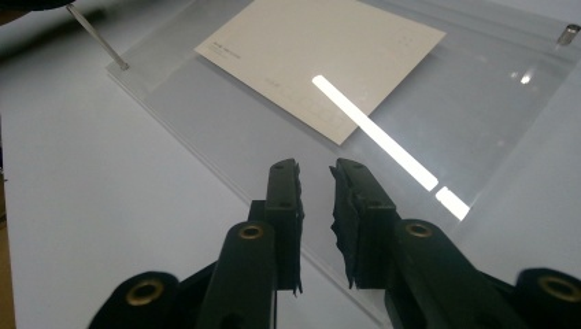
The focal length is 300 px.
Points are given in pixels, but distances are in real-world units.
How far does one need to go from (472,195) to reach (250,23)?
26.4cm

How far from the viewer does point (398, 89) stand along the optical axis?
9.40 inches

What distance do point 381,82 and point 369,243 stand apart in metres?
0.20

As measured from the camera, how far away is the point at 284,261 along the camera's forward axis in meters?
0.08

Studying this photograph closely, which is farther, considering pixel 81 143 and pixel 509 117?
pixel 81 143

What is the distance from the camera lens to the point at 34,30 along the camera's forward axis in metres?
0.37

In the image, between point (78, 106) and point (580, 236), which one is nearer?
point (580, 236)

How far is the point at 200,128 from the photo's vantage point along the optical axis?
0.804 ft

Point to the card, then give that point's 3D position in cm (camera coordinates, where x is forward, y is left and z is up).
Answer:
[322,56], at (27.2, -3.0, 9.8)

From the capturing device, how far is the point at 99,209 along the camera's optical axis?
8.51 inches

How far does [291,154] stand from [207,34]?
185 millimetres

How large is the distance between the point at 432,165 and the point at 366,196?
142mm

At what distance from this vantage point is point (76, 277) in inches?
7.51

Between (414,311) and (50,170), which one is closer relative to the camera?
(414,311)

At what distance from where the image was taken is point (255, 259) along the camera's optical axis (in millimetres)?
62

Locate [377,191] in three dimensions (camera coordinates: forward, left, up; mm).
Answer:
(83, -24, -7)

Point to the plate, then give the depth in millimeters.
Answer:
[467, 115], 216 millimeters

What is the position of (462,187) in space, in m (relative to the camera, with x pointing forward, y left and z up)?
(0.188, -0.110, -0.015)

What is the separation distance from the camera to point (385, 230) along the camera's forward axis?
0.246ft
